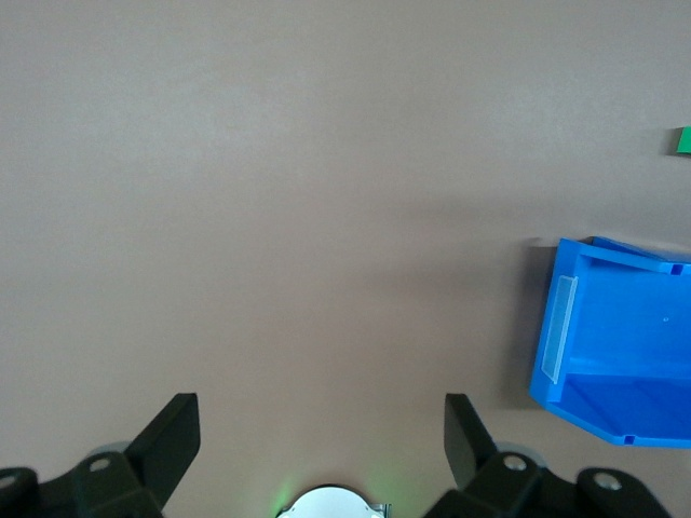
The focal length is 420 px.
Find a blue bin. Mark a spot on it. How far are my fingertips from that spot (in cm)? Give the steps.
Where the fingertips would meet: at (322, 421), depth ≈ 16.4 cm
Blue bin: at (612, 362), depth ≈ 65.8 cm
Forward = object depth - fingertip depth = 65.8 - 16.4 = 49.4 cm
Right of the fingertips ≈ 42.9 cm
Down from the fingertips ≈ 9.4 cm
Straight-line distance = √(forward² + right² + down²) = √(49.4² + 42.9² + 9.4²) = 66.1 cm
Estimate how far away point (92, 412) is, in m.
0.673
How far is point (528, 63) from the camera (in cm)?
54.8
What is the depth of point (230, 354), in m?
0.648
